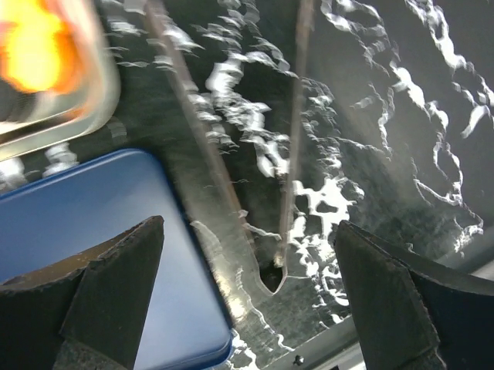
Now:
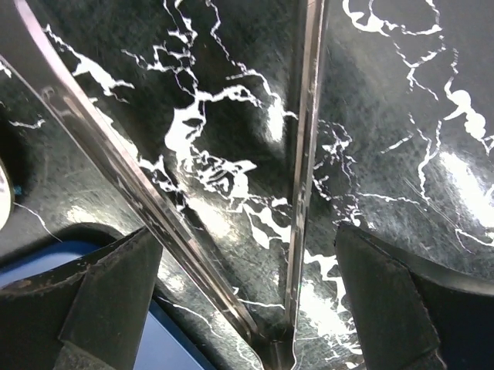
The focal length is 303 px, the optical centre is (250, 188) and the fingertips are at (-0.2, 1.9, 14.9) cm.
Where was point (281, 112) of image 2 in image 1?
[288, 72]
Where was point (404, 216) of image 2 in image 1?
[372, 161]
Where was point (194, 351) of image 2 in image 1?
[204, 265]
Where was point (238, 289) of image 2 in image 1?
[246, 212]
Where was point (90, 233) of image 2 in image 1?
[150, 146]
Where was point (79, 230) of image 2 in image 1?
[143, 142]
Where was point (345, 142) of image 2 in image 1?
[328, 97]
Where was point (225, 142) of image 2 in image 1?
[249, 88]
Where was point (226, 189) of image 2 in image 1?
[246, 122]
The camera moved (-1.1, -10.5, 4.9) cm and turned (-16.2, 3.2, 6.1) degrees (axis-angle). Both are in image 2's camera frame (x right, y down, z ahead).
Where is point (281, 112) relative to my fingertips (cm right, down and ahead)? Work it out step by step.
Same point in image 1: (288, 72)
Lens distortion: small
Without the rotation = (288, 72) rotated by (16.2, -3.2, -6.1) degrees = (256, -44)
Disparity in y = -44 - 112 = -156 px
Pixels from centre = -44 - 188 = -232 px
Depth = (focal length · move down - pixels from centre · move ahead) / disparity = (303 · (-10.5) - (-232) · 4.9) / (-156) = (-3181.5 - (-1136.8)) / (-156) = -2044.7 / (-156) = 13.1 cm
Right of the camera = (x - centre x) · depth / focal length = (281 - 250) · 13.1 / 303 = 1.3 cm
Down from the camera = (y - centre y) · depth / focal length = (112 - 188) · 13.1 / 303 = -3.3 cm
Offset = (right, down, depth) - fingertips = (1.3, -3.3, 13.1) - (-0.2, 1.9, 14.9) = (1.5, -5.2, -1.8) cm
Between the fingers? no
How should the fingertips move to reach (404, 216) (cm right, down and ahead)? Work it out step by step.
Same point in image 1: (372, 161)
Lens distortion: small
Without the rotation = (372, 161) rotated by (16.2, -3.2, -6.1) degrees = (352, 59)
Disparity in y = 59 - 216 = -157 px
Pixels from centre = 59 - 188 = -129 px
Depth = (focal length · move down - pixels from centre · move ahead) / disparity = (303 · (-10.5) - (-129) · 4.9) / (-157) = (-3181.5 - (-632.1)) / (-157) = -2549.4 / (-157) = 16.2 cm
Right of the camera = (x - centre x) · depth / focal length = (404 - 250) · 16.2 / 303 = 8.2 cm
Down from the camera = (y - centre y) · depth / focal length = (216 - 188) · 16.2 / 303 = 1.5 cm
Offset = (right, down, depth) - fingertips = (8.2, 1.5, 16.2) - (-0.2, 1.9, 14.9) = (8.4, -0.4, 1.3) cm
Between the fingers? no
